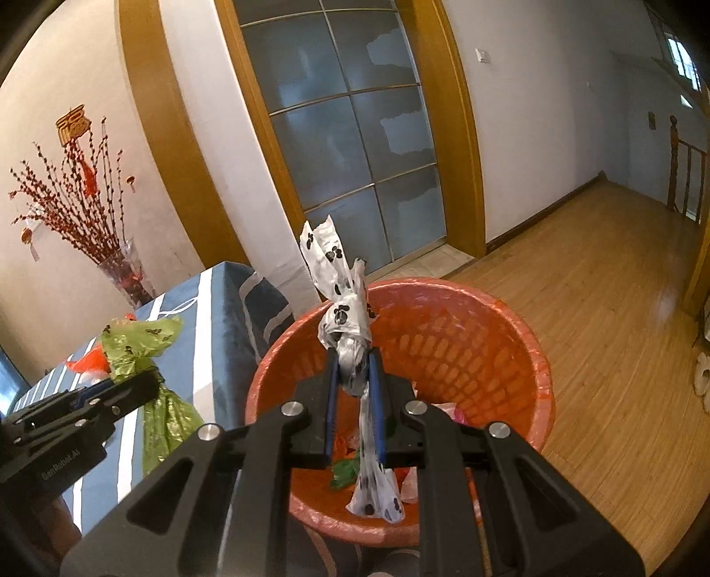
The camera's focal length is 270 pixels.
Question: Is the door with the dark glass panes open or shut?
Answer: The door with the dark glass panes is shut.

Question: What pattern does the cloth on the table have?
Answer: Blue and white stripes

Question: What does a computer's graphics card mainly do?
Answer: It processes and produces the images shown on the screen.

Question: Work out whether the point at (188, 331) or the point at (554, 442) is the more distant one.
Answer: The point at (554, 442).

Question: Estimate the distance from the camera to the point at (261, 73).
Answer: About 87.5 centimeters.

Question: I'm trying to figure out how much farther back the orange basket at (510, 337) is than the knotted white paw-print bag at (344, 318). Any idea?
Answer: About 10.5 centimeters.

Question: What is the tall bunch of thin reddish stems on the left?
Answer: It is a bunch of decorative branches standing in a vase.

